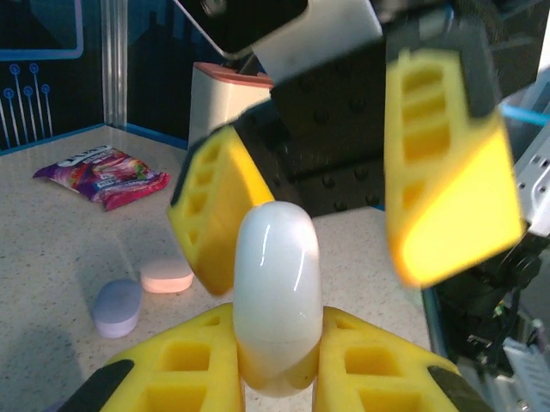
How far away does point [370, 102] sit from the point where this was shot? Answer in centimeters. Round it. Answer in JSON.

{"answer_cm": 13}

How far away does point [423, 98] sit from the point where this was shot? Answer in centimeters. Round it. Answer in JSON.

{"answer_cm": 8}

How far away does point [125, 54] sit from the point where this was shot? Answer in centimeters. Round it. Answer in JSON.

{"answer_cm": 76}

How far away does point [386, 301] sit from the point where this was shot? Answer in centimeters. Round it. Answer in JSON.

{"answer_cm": 43}

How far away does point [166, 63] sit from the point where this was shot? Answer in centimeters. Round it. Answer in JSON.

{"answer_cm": 75}

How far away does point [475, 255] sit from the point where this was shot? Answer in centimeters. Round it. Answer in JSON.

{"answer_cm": 7}

